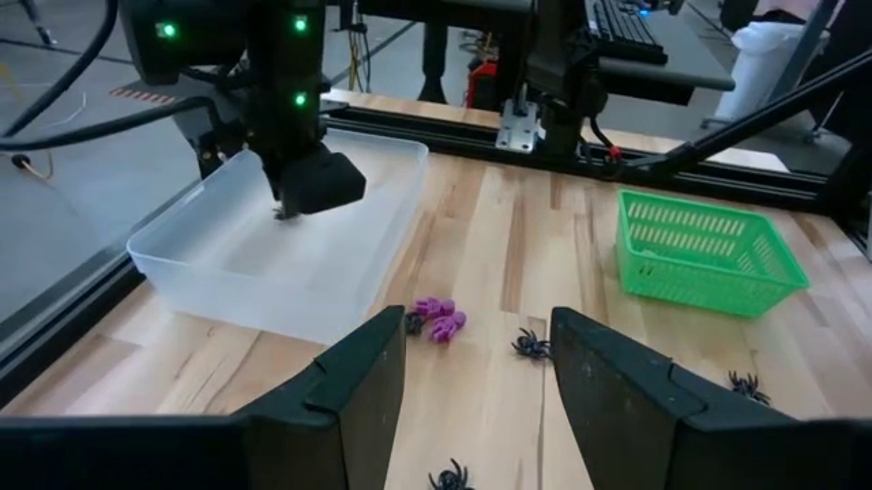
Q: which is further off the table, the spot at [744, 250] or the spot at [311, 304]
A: The spot at [311, 304]
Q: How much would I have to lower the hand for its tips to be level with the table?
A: 20.5cm
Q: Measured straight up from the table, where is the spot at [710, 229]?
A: 2.8cm
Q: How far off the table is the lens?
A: 28.8cm
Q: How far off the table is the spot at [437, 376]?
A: 0.0cm
